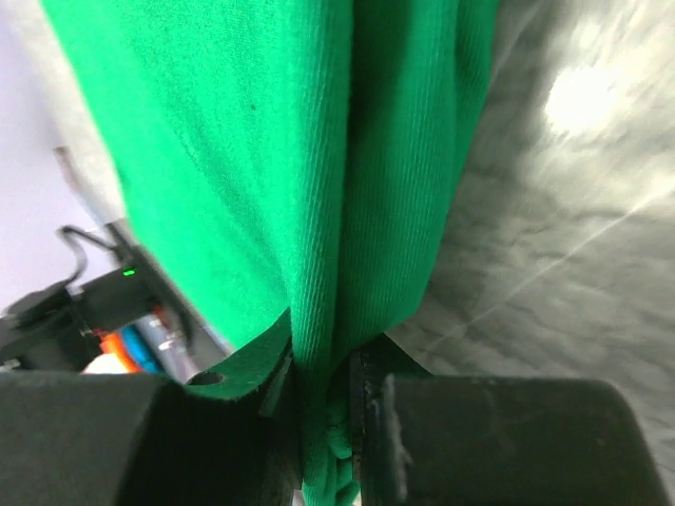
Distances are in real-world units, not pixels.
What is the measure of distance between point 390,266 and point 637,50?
57 mm

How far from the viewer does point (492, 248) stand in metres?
0.094

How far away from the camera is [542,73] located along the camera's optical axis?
0.230 feet

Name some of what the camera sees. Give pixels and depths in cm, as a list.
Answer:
- green cloth (316,190): 8.4 cm

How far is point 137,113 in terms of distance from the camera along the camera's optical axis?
184 millimetres

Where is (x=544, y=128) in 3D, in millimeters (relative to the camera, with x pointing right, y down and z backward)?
(36, -22, -74)

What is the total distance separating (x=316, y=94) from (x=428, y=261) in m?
0.045

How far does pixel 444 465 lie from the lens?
2.9cm

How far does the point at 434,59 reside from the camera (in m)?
0.073

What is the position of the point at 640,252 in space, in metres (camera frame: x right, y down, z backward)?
(0.051, 0.000, -0.071)

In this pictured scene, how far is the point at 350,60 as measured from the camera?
77 mm

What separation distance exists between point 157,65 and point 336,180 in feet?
0.350

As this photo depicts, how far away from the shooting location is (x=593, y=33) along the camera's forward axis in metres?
0.062

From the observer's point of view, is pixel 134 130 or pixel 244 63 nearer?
pixel 244 63

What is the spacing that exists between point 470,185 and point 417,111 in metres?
0.023

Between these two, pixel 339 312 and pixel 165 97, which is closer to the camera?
pixel 339 312

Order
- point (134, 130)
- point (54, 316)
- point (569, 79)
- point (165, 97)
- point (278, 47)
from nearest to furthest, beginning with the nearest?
point (569, 79) → point (278, 47) → point (165, 97) → point (134, 130) → point (54, 316)

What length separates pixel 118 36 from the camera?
16.0cm
